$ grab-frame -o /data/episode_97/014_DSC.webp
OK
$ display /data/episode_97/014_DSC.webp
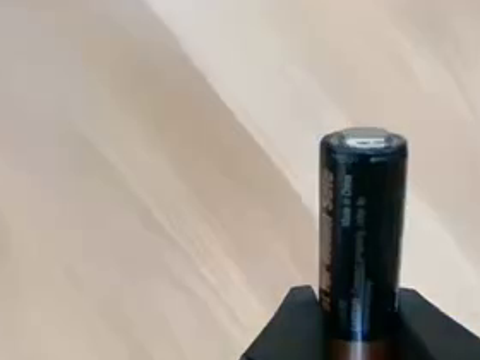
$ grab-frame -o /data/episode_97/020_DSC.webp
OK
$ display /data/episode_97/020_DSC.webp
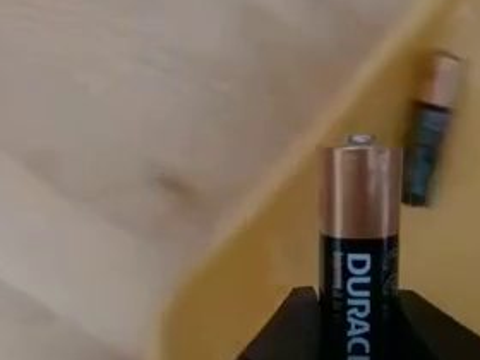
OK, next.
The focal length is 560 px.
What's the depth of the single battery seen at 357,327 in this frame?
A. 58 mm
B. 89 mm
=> B.
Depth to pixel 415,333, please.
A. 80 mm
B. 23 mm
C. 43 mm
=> A.
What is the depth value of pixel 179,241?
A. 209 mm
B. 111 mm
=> A.
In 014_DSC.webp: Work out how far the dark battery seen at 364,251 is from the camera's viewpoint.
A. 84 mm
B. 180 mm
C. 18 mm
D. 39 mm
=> A.
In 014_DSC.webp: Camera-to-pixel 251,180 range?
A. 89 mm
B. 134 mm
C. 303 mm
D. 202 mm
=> C.
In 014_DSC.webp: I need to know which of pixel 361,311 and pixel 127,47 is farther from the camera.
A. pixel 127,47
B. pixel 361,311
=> A.
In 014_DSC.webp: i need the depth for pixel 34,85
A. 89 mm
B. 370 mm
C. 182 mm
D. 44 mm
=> B.
